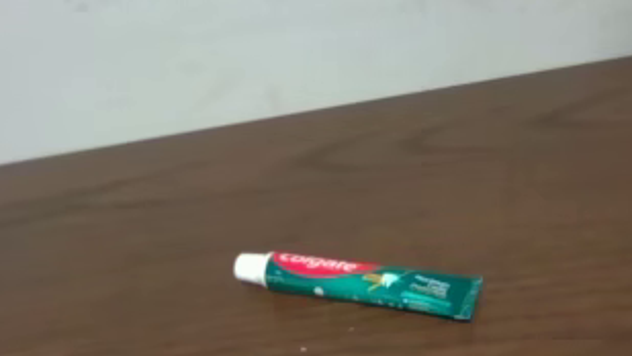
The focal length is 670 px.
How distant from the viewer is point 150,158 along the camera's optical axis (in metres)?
0.612

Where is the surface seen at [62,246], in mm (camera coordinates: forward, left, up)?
(512, 179, -50)

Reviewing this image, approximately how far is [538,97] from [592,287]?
0.255 meters

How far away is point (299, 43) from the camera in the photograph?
603 mm

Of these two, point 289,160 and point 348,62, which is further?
point 348,62

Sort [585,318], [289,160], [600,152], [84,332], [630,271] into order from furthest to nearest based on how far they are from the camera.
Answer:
[289,160], [600,152], [84,332], [630,271], [585,318]

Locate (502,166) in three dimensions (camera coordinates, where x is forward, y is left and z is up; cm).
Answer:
(47.8, -13.8, 0.8)

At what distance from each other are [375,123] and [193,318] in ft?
0.823

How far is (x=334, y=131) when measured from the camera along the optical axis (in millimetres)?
583

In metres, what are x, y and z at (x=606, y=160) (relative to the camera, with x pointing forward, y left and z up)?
(0.453, -0.209, 0.013)

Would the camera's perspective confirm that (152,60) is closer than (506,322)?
No

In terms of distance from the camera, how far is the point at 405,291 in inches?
14.24

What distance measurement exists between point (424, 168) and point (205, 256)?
0.557 ft

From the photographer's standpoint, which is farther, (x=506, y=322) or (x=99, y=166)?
(x=99, y=166)

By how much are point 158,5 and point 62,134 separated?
0.156 metres

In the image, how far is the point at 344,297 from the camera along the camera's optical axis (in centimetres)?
38.0

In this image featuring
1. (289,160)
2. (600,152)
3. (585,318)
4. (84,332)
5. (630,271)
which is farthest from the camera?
(289,160)

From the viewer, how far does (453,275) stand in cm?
38.5

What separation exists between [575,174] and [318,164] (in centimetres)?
20.1

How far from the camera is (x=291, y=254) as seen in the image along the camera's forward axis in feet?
1.447

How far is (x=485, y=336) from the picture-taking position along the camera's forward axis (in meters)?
0.337

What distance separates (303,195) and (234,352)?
158 mm

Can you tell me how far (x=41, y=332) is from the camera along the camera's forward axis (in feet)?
1.404
